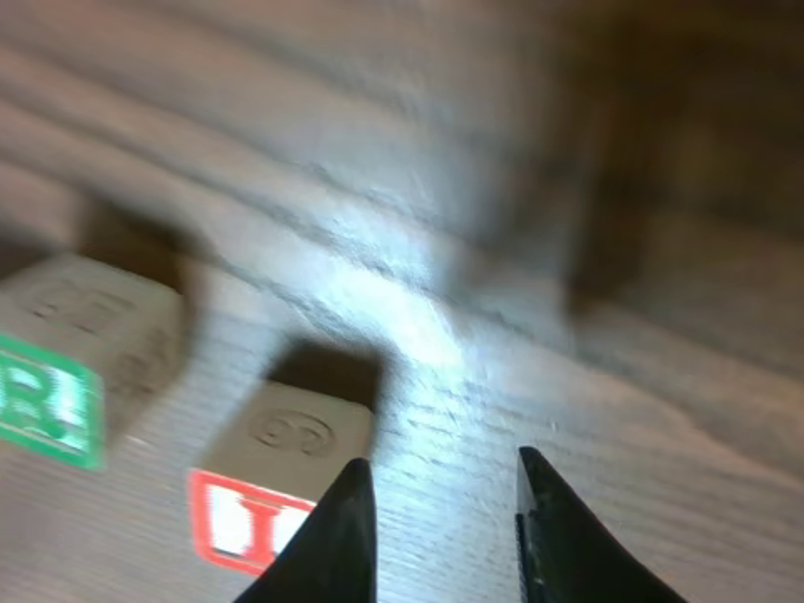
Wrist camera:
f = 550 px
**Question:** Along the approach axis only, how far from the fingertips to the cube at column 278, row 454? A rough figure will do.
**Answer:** 2 cm

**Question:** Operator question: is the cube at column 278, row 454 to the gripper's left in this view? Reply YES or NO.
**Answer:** YES

